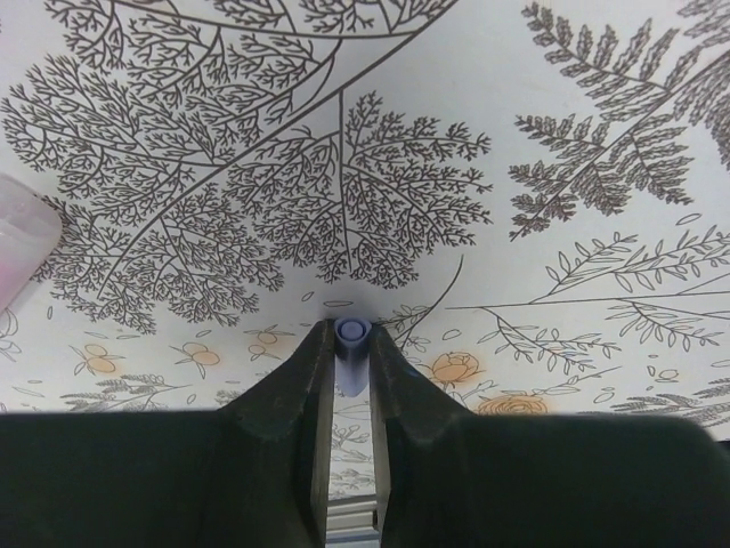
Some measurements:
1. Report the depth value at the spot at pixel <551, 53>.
8.3 cm
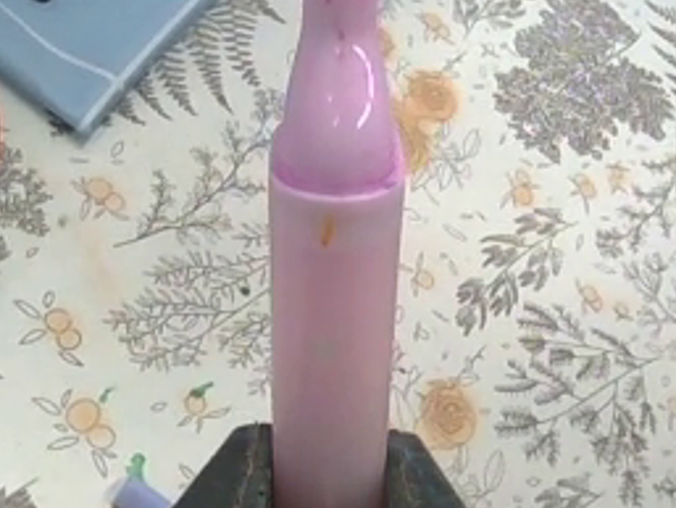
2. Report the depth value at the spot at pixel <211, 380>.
39.0 cm
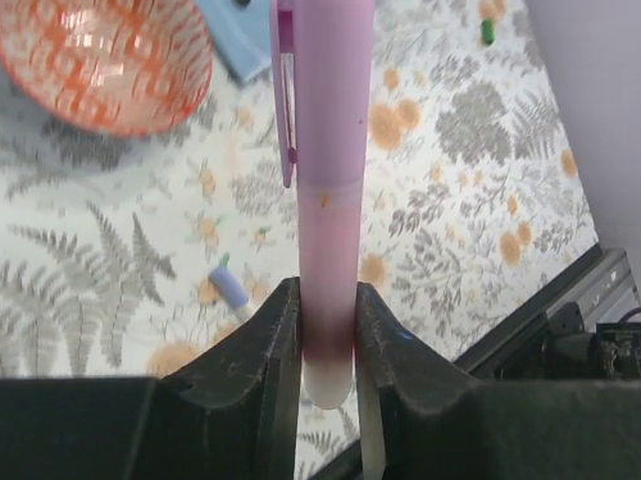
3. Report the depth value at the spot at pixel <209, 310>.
34.2 cm
